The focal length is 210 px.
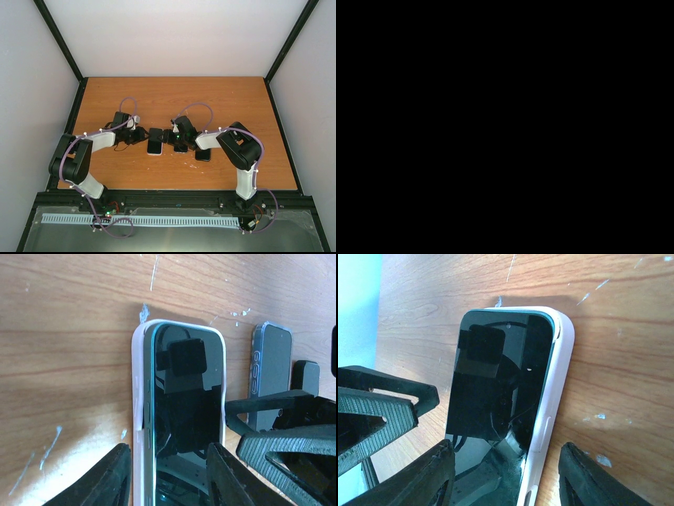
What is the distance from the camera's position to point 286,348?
0.758ft

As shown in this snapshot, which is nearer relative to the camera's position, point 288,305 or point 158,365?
point 158,365

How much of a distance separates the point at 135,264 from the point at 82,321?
0.155ft

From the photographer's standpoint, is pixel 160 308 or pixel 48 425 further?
pixel 160 308

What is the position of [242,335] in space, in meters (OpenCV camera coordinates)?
(0.072, -0.043, 0.193)

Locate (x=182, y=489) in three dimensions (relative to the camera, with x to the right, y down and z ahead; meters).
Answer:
(0.011, 0.071, 0.134)

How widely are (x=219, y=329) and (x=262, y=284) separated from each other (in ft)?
0.295

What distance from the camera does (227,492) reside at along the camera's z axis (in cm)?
6.7

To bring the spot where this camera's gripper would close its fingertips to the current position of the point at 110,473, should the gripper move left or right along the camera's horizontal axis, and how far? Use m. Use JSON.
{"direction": "left", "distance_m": 0.020}

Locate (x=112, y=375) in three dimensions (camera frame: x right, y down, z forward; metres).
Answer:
(-0.029, -0.003, 0.113)

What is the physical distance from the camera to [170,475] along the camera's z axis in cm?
12.8

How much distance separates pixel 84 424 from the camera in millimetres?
104

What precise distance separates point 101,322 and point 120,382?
0.033 meters

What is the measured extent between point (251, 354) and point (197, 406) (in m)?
0.099

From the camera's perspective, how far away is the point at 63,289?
0.094 metres

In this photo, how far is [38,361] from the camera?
0.090m

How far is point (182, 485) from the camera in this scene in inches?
5.26

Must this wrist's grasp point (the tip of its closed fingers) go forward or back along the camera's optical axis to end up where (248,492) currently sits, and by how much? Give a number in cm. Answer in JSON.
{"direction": "back", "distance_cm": 4.0}

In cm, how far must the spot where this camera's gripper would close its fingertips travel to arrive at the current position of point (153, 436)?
2.5

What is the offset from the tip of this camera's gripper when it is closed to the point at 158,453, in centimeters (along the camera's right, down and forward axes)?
(-0.6, 0.8, 2.6)

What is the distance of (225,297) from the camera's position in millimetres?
173

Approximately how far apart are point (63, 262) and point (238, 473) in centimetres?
11.3

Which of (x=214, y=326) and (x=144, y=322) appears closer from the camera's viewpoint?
(x=144, y=322)

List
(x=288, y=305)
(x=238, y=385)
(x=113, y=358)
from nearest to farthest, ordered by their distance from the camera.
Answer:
1. (x=113, y=358)
2. (x=238, y=385)
3. (x=288, y=305)

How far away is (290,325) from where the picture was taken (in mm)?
265

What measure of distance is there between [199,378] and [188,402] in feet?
0.060

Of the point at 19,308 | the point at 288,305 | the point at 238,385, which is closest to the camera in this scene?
the point at 19,308
